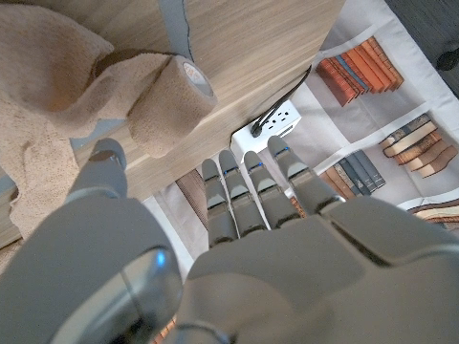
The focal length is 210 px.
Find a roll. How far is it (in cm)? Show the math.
Pixel: (179, 100)
Endpoints: (135, 140), (202, 73)
Span in the image = sqrt((202 - 135)**2 + (140 - 73)**2) = 95 px
Real span ~ 8.0 cm
Distance from the camera = focal length * real span / span in the image = 210 * 8.0 / 95 = 17.7 cm
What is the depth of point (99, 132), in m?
0.205
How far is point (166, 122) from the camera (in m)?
0.179
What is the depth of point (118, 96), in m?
0.175
